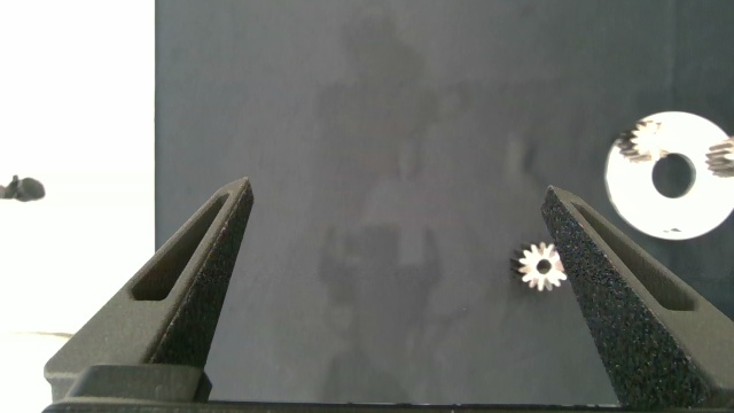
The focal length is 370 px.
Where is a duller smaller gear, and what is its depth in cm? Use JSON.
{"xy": [638, 142], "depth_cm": 39.6}
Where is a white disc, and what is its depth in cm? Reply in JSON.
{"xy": [671, 218], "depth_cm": 40.6}
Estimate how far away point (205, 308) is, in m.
0.088
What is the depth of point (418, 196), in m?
0.425
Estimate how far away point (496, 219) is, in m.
0.421
